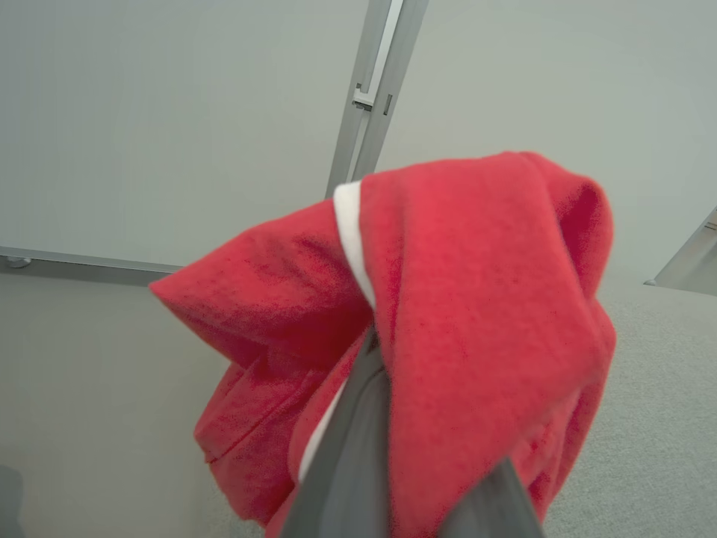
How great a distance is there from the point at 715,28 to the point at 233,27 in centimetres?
86.7

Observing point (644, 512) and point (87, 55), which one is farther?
point (87, 55)

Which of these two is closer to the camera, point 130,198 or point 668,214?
point 130,198

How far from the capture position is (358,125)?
2.162 ft

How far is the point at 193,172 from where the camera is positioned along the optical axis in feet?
2.190

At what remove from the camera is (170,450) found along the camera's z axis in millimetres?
564

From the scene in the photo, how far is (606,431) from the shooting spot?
0.311m

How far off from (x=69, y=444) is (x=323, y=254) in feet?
2.083

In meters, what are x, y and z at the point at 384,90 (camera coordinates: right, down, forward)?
(0.045, -0.307, 0.626)

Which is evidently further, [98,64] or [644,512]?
[98,64]

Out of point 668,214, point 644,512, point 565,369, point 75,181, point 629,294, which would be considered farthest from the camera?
point 668,214

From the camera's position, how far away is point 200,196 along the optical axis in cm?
69.5

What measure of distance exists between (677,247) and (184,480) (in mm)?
1282

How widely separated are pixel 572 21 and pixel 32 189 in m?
0.956

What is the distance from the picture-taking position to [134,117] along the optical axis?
23.65 inches

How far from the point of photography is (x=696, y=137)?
29.19 inches

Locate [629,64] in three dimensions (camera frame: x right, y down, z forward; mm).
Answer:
(512, -389, 629)

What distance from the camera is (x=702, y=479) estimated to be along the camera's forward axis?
0.305m

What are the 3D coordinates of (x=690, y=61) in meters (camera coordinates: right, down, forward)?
(0.654, -0.412, 0.633)

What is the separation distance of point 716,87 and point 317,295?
1.027m

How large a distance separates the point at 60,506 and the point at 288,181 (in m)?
0.569

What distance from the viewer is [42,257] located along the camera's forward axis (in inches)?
28.68

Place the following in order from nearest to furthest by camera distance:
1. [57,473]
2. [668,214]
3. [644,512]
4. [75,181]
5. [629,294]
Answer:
[644,512] < [57,473] < [629,294] < [75,181] < [668,214]
